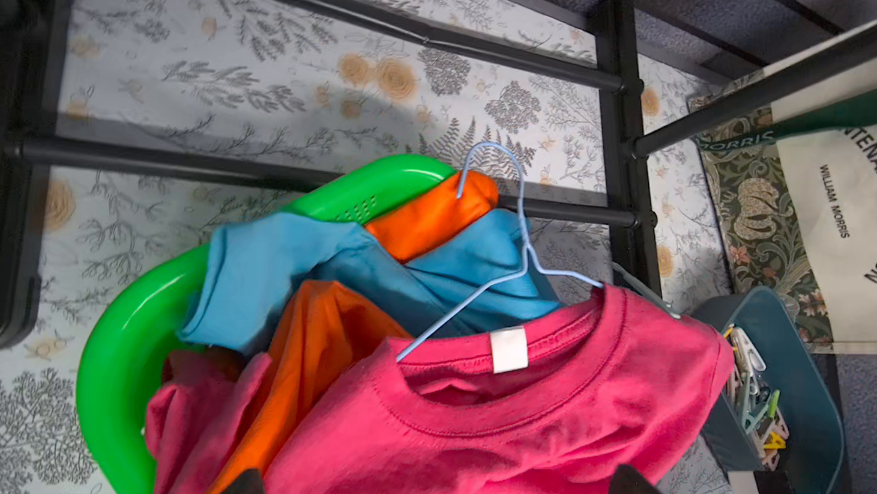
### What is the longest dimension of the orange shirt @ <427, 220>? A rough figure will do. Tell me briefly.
close to 100 millimeters

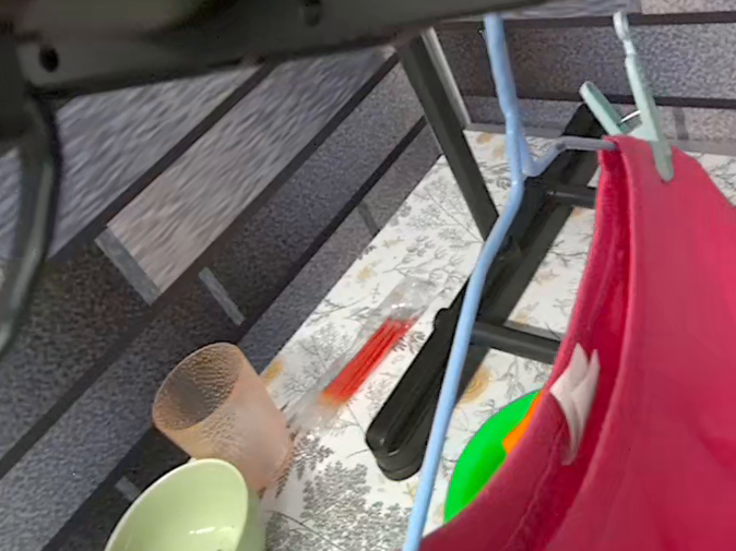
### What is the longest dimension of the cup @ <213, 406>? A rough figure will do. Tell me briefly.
close to 115 millimeters

